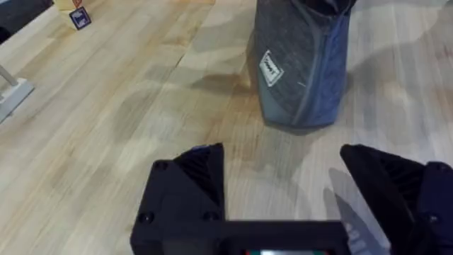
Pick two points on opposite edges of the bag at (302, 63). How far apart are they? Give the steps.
Physical size ≈ 9.3 cm
Endpoints: (254, 57), (346, 69)
Size in the image = √((346 − 254)² + (69 − 57)²) = 93 px
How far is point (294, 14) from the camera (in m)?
0.215
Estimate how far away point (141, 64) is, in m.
0.360
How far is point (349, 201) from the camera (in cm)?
22.1
